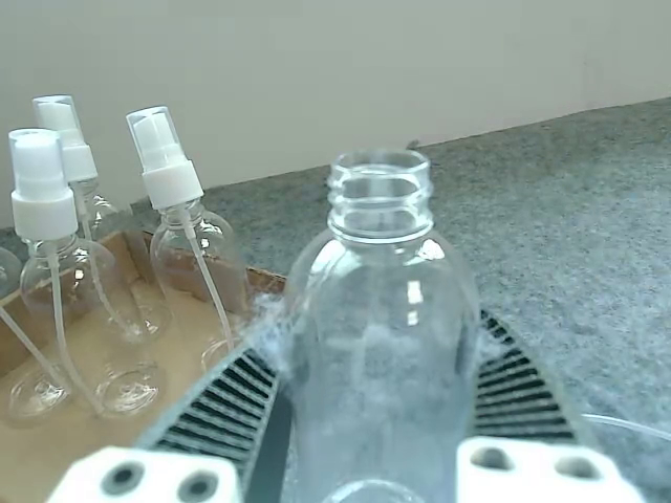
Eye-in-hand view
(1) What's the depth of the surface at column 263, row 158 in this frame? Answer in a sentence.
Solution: Relative to the camera, the surface at column 263, row 158 sits at a depth of 0.455 m.
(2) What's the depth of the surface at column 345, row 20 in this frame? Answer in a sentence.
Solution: Relative to the camera, the surface at column 345, row 20 sits at a depth of 0.410 m.
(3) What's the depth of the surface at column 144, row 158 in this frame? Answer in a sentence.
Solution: Relative to the camera, the surface at column 144, row 158 sits at a depth of 0.205 m.
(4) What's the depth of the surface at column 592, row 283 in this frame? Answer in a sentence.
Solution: Relative to the camera, the surface at column 592, row 283 sits at a depth of 0.304 m.
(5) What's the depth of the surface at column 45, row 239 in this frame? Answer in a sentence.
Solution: Relative to the camera, the surface at column 45, row 239 sits at a depth of 0.197 m.
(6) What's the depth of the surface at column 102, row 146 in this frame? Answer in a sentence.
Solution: Relative to the camera, the surface at column 102, row 146 sits at a depth of 0.412 m.
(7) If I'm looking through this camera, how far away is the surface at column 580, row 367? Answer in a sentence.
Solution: The surface at column 580, row 367 is at a depth of 0.252 m.
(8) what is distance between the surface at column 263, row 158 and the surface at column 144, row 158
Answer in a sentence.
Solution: In the real scene, the surface at column 263, row 158 and the surface at column 144, row 158 are separated by 0.255 m, point to point.
